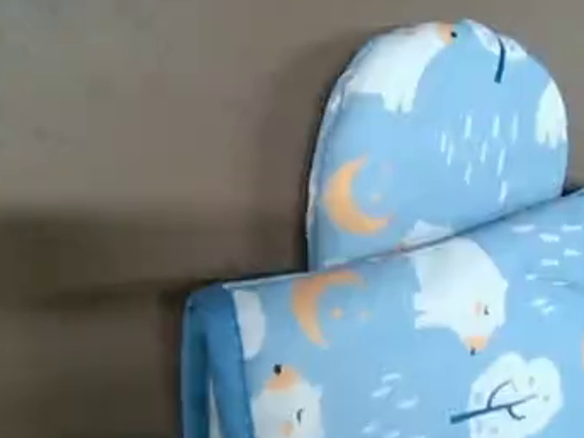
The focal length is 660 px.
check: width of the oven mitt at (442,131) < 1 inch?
no
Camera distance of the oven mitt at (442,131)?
8.5 inches
